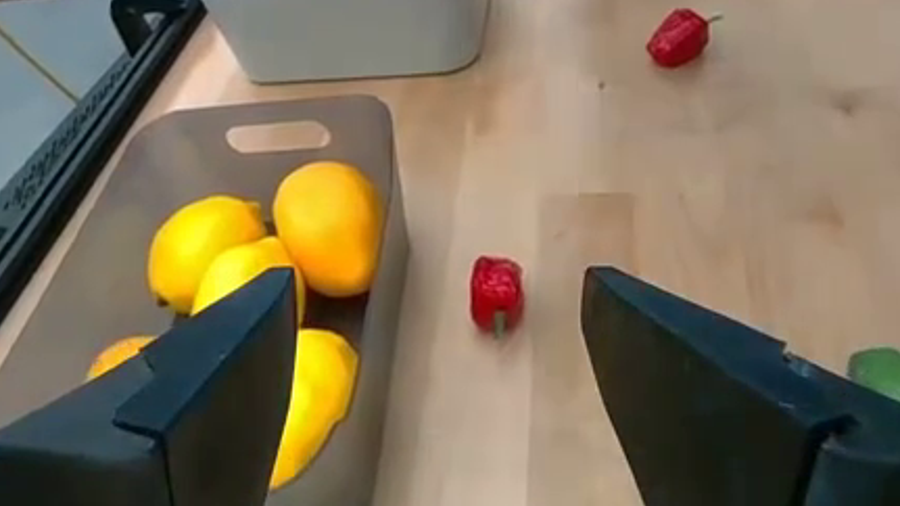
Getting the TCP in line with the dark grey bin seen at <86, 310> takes 14.6 cm to the left and 10.0 cm down.
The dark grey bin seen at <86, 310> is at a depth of 30.6 cm.
